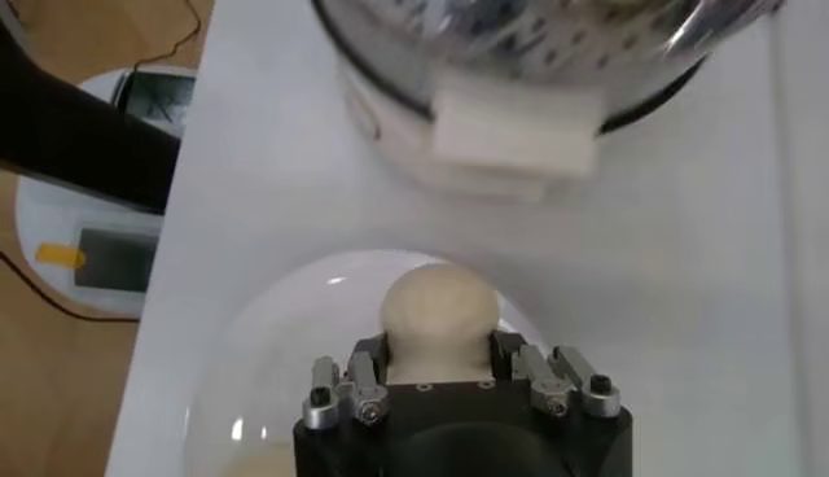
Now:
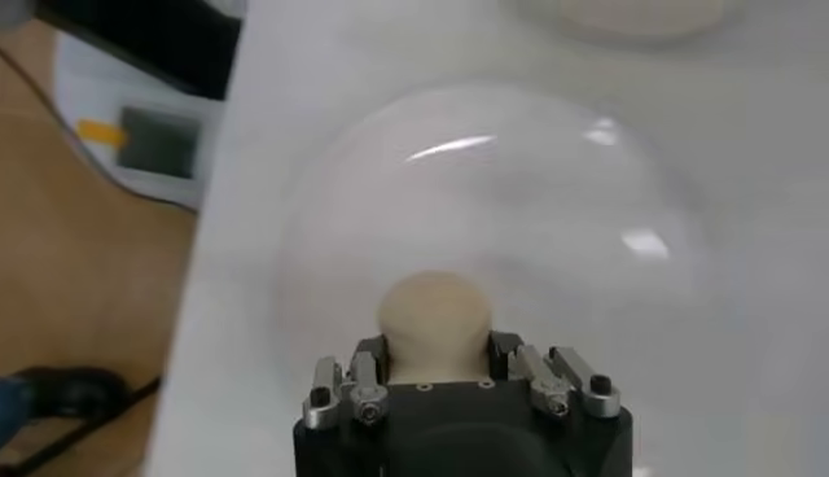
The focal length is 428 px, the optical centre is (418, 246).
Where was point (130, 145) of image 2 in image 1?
[88, 265]
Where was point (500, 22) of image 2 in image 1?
[383, 182]
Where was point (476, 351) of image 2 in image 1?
moved
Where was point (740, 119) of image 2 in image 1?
[593, 246]
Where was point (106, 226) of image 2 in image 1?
[67, 338]
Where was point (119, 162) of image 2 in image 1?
[77, 282]
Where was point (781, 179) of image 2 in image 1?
[634, 294]
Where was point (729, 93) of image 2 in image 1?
[582, 224]
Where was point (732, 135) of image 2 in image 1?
[588, 260]
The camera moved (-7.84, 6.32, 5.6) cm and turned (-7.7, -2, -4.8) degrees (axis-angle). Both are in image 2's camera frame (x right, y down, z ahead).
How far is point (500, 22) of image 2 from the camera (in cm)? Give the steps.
In image 1: (383, 182)
Lens distortion: small
With the camera's turn undone = (383, 182) rotated by (7.7, 2, 4.8) degrees = (405, 120)
Disparity in y = 120 - 22 = 98 px
Pixels from centre = 120 - 246 = -126 px
Depth = (focal length * move down - pixels from centre * move ahead) / disparity = (428 * 6.32 - (-126) * 5.6) / 98 = (2704.96 - (-705.6)) / 98 = 3410.56 / 98 = 34.8 cm
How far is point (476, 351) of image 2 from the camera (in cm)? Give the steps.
In image 1: it moved, so can't triangulate
Depth by eye ~ 21.5 cm
